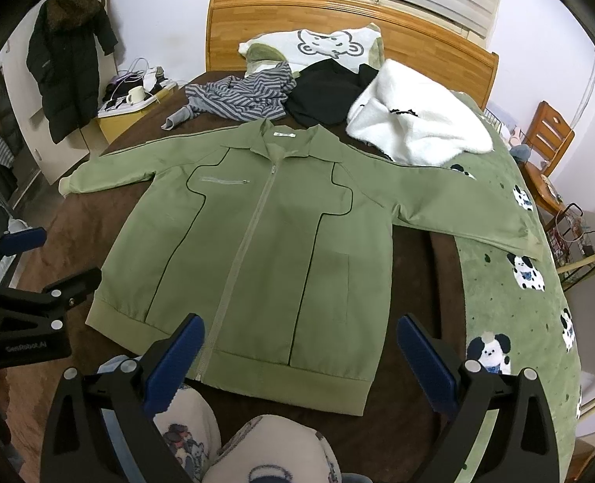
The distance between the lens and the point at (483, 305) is 0.281 m.
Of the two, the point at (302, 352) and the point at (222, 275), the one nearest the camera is the point at (302, 352).
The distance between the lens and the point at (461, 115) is 0.451 m.
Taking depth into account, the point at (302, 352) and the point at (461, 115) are 0.660 m apart.
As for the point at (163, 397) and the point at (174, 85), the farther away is the point at (174, 85).
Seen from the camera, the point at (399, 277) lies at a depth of 0.414 m.
